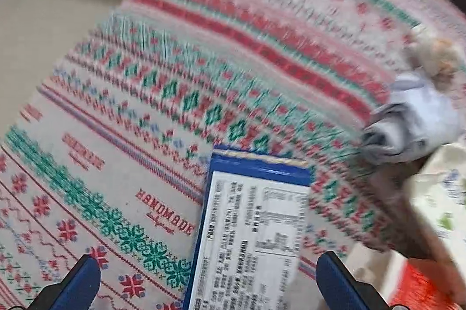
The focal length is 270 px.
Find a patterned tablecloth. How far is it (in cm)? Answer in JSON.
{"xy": [135, 139], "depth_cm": 16.7}
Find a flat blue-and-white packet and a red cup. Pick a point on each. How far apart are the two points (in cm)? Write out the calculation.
Flat blue-and-white packet: pixel (251, 245), depth ≈ 13.5 cm
Red cup: pixel (419, 287), depth ≈ 9.8 cm
Gap across the image ≈ 8.8 cm
Depth gap = 13.5 - 9.8 = 3.7 cm
Distance = sqrt(gap across the image^2 + depth gap^2) = sqrt(8.8^2 + 3.7^2) = 9.5 cm
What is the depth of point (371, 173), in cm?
15.9
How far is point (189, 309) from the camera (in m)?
0.130
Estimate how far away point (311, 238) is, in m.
0.152
